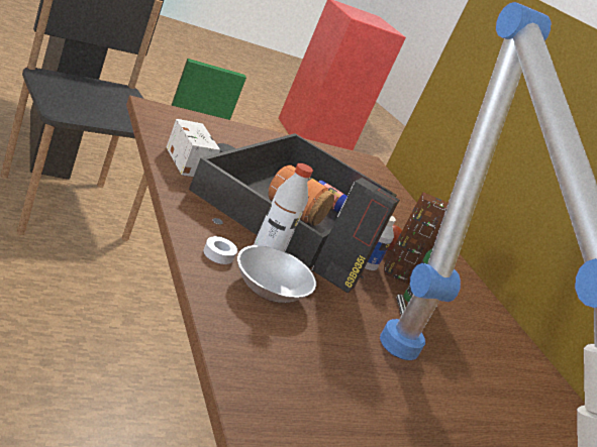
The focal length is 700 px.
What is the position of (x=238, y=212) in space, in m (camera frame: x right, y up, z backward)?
(-0.117, 0.022, -1.381)

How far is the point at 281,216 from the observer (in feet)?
4.151

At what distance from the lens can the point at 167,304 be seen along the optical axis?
2.435 meters

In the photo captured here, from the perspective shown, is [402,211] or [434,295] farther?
[402,211]

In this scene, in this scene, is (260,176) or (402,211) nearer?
(260,176)

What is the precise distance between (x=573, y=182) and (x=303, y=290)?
0.512m

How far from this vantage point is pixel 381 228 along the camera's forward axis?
125.5 cm

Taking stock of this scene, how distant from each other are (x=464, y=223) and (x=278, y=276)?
1.128 feet

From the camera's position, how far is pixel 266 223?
128.9 cm

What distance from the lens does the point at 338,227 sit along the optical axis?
1291mm

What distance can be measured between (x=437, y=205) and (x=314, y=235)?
0.835ft

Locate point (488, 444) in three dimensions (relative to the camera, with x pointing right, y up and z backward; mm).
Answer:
(292, -340, -1094)

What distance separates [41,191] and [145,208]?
0.416 meters

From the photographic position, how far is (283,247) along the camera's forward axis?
130.3 cm

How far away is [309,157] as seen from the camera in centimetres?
172.2

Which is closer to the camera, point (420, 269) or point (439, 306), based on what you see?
point (420, 269)

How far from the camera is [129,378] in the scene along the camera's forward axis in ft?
6.784
